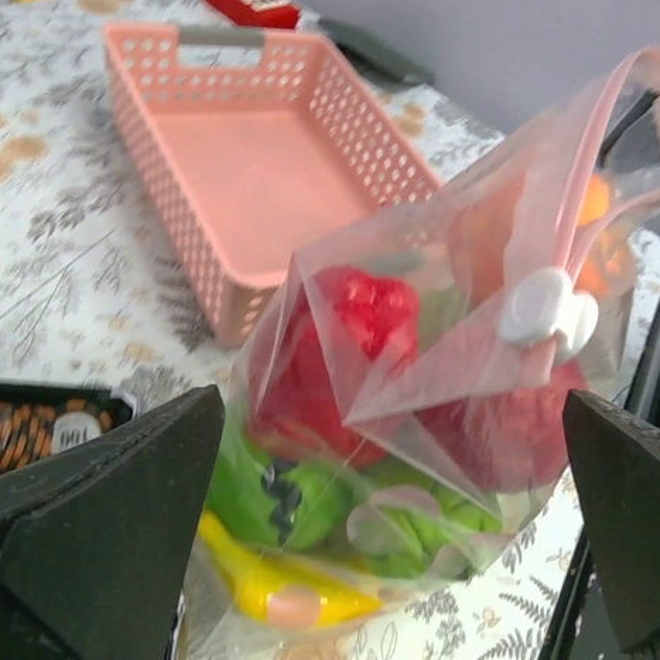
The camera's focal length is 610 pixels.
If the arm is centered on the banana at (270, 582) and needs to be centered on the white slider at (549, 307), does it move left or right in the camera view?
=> right
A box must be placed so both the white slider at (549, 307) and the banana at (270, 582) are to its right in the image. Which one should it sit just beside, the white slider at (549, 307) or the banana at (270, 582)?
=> the banana
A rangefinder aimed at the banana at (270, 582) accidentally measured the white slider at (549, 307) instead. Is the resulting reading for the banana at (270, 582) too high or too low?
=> too low
